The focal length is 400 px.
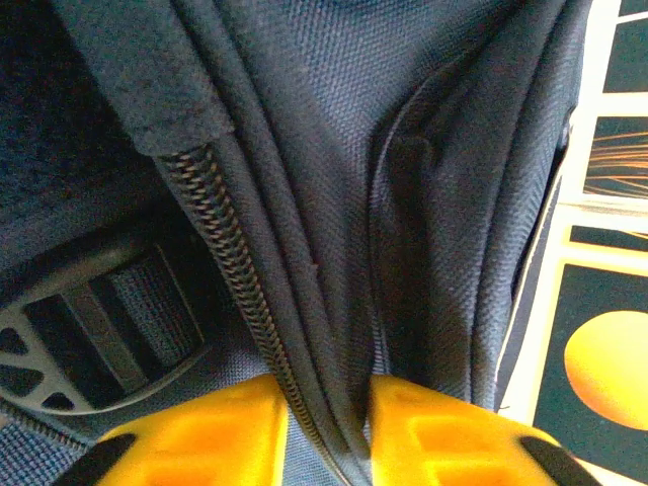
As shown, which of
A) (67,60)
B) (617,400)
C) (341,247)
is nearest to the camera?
(67,60)

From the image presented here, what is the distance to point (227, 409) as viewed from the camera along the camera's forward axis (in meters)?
0.073

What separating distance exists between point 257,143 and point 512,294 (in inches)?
2.60

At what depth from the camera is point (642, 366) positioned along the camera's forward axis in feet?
2.013

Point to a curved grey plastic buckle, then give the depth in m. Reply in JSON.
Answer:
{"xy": [92, 335], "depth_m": 0.074}

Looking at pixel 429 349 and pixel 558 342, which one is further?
pixel 558 342

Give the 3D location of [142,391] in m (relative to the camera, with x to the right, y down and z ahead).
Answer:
(-0.037, 0.030, 0.082)

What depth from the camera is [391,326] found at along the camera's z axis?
99 mm

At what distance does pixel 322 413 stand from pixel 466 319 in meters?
0.036

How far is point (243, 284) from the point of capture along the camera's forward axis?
6.8 cm

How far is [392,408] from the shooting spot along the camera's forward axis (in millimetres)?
73

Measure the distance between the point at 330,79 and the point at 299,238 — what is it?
33mm

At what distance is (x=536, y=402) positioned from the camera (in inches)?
25.48

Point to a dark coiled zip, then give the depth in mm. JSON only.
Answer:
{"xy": [228, 263], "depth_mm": 66}

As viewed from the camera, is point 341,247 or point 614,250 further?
point 614,250

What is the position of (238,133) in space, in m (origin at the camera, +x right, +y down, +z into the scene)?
(-0.012, -0.017, 0.060)

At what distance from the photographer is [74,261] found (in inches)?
2.72

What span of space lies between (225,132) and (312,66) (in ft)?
0.092

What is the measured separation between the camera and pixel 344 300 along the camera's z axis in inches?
3.43
